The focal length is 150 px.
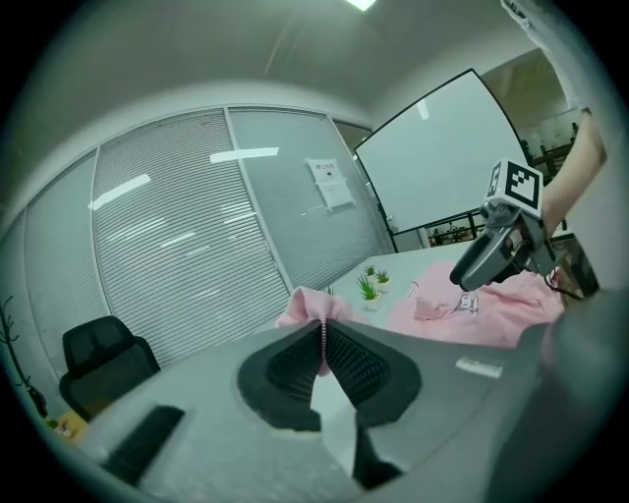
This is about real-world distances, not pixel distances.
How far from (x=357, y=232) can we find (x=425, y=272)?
0.781 m

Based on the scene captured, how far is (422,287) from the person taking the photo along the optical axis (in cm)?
46.6

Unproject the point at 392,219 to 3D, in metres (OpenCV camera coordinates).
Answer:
(0.637, -0.252, 1.186)

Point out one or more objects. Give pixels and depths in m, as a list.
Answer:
- pink cuff (313, 305): 0.117 m

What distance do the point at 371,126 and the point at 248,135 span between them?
76.87 inches

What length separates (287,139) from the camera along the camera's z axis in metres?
1.082

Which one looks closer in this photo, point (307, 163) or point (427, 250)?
point (427, 250)

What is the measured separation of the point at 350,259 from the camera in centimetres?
119.7

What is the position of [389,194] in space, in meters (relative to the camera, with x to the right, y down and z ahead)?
(0.615, -0.475, 1.170)

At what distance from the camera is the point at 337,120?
1487mm

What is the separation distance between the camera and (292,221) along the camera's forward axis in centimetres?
99.7

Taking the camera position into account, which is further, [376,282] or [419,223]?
[419,223]

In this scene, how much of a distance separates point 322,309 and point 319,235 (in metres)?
0.987

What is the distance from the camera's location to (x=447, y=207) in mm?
865

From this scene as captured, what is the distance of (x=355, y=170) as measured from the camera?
1432mm

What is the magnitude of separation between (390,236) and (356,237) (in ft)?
1.125

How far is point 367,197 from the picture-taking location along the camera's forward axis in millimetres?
1446
